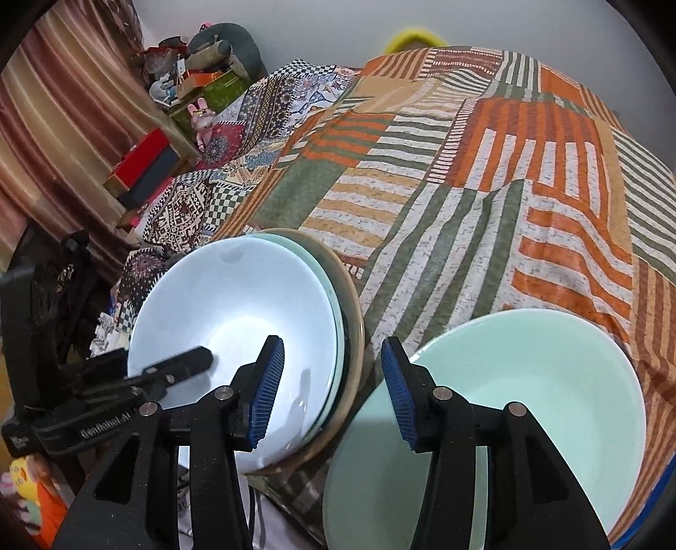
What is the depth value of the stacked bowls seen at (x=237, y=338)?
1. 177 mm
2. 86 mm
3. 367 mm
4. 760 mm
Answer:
1. 177 mm
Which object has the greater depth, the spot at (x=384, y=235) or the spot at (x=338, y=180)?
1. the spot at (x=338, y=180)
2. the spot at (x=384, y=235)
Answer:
1. the spot at (x=338, y=180)
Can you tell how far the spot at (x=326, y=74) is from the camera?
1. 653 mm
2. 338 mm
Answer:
1. 653 mm
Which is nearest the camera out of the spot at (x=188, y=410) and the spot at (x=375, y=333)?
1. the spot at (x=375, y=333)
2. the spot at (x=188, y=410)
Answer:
2. the spot at (x=188, y=410)
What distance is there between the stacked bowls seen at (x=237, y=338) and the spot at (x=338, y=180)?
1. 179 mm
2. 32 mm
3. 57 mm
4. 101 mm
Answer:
1. 179 mm
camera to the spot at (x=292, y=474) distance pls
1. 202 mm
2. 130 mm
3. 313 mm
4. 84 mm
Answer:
2. 130 mm
